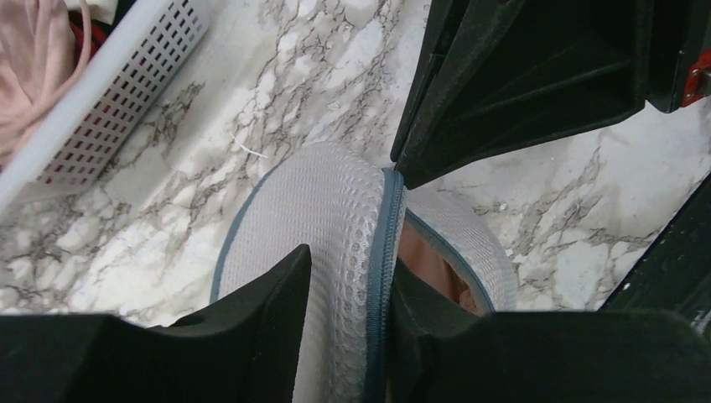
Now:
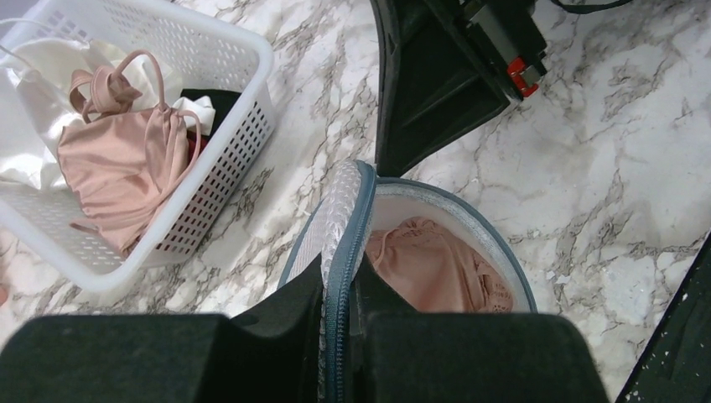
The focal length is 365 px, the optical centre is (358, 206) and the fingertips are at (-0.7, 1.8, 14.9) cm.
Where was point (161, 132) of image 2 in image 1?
[23, 12]
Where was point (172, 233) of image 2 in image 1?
[56, 163]
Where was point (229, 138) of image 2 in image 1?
[140, 37]
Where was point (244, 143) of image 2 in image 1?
[163, 46]
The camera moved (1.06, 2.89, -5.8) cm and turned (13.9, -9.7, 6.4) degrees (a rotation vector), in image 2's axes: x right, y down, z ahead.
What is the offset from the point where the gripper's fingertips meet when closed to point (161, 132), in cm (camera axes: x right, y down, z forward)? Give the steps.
Same point in image 1: (23, 12)
Lens distortion: small
Corrected for the turn = (23, 12) rotated by (-13.9, 9.7, -6.4) degrees = (130, 157)
Disparity in x = 130 − 161 = -31 px
Pixels from centre = 130 − 358 = -228 px
Depth = (focal length × move right − pixels from centre × move ahead) / disparity = (365 × 1.06 − (-228) × (-5.8)) / (-31) = (386.9 − 1322.4) / (-31) = -935.5 / (-31) = 30.2 cm
Right of the camera ≈ -16.6 cm
Down from the camera ≈ -6.2 cm
Offset = (right, down, depth) − fingertips = (-16.6, -6.2, 30.2) − (-0.7, 1.8, 14.9) = (-15.9, -8.0, 15.3) cm
Between the fingers? no
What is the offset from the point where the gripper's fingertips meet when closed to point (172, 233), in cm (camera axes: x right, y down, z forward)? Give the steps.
Same point in image 1: (56, 163)
Lens distortion: small
Corrected for the turn = (56, 163) rotated by (-13.9, 9.7, -6.4) degrees = (148, 279)
Disparity in y = 279 − 233 = 46 px
Pixels from centre = 279 − 206 = 73 px
Depth = (focal length × move down − pixels from centre × move ahead) / disparity = (365 × 2.89 − 73 × (-5.8)) / 46 = (1054.85 − (-423.4)) / 46 = 1478.25 / 46 = 32.1 cm
Right of the camera ≈ -16.6 cm
Down from the camera ≈ 2.4 cm
Offset = (right, down, depth) − fingertips = (-16.6, 2.4, 32.1) − (-0.7, 1.8, 14.9) = (-15.9, 0.6, 17.2) cm
Between the fingers? no
